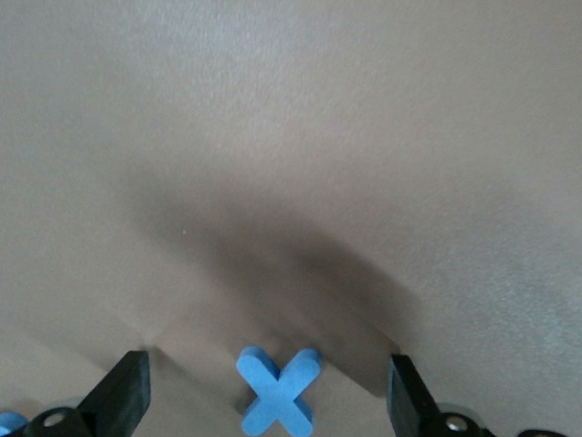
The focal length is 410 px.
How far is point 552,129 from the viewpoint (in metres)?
0.130

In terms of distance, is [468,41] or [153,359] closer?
[468,41]

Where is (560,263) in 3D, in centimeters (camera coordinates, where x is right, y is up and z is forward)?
(9.3, -1.6, 13.8)

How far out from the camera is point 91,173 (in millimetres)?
141

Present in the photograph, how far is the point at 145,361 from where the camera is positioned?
147mm

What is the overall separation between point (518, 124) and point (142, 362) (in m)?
0.152

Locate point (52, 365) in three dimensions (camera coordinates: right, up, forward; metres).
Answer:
(-0.091, -0.056, 0.155)

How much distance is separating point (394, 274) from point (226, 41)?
0.097 meters

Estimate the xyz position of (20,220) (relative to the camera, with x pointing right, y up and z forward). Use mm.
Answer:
(-97, -1, 145)

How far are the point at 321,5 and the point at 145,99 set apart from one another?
0.213 feet

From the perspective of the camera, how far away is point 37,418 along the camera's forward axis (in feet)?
0.343

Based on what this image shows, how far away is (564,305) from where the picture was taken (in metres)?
0.140

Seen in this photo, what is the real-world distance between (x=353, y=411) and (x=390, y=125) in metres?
0.105

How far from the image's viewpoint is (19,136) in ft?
0.459

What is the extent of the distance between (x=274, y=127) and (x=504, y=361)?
11.7 cm

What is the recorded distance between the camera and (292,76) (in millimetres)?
132

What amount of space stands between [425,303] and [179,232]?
9.1 cm

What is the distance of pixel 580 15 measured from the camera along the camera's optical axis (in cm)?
12.4

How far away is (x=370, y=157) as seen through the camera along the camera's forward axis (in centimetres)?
13.5
